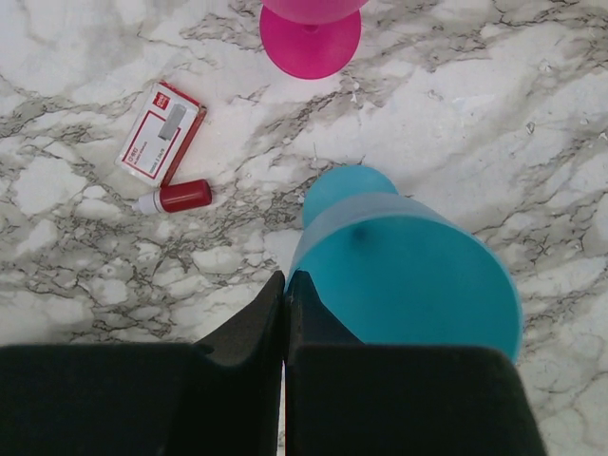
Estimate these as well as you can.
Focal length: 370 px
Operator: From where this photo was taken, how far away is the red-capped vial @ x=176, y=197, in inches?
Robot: About 10.8in from the camera.
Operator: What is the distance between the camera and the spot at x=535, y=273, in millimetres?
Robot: The depth is 302mm.
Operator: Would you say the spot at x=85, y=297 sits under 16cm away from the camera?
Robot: No.
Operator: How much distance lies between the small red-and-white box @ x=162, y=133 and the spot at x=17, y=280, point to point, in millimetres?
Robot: approx 175mm
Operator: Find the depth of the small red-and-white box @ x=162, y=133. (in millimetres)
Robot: That's 269mm.
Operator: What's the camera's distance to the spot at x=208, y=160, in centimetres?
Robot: The camera is 28.7cm from the spot at x=208, y=160.
